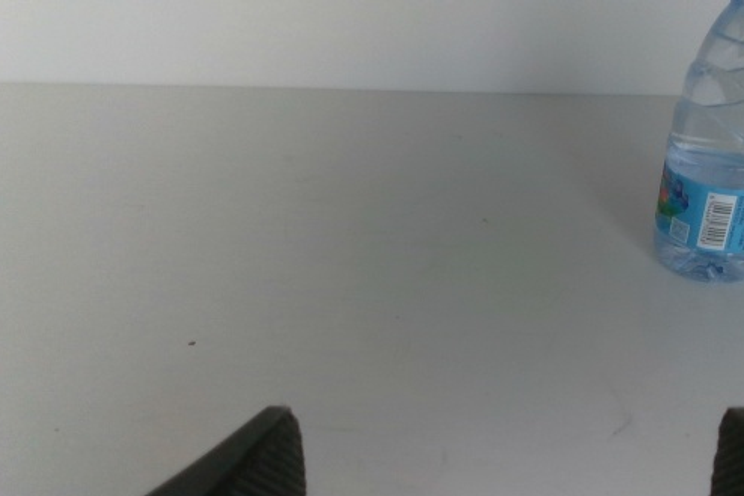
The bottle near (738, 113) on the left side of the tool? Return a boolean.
False

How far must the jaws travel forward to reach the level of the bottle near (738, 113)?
9.2 inches.

